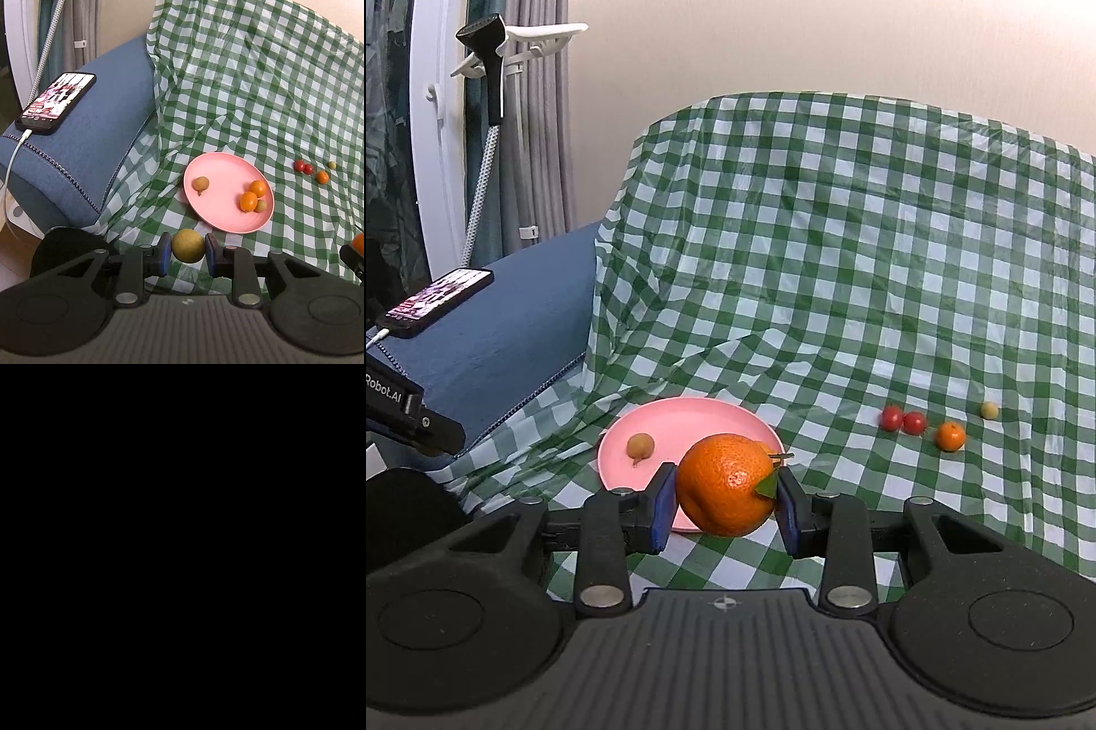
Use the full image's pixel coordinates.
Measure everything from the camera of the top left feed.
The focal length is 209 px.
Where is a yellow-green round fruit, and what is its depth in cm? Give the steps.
Pixel: (187, 246)
Edges: (188, 228), (188, 263)
Apparent size = 263 − 228 = 35 px
True size ≈ 2.3 cm
Distance = focal length × true size ÷ apparent size = 209 × 2.3 ÷ 35 = 13.7 cm
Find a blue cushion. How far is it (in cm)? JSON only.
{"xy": [82, 140], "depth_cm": 26.1}
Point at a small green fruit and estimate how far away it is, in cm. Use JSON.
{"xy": [331, 165], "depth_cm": 57.0}
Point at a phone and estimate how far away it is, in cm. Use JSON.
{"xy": [55, 102], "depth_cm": 24.7}
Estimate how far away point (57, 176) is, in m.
0.220
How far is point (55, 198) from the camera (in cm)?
21.6
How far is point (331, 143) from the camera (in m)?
0.600
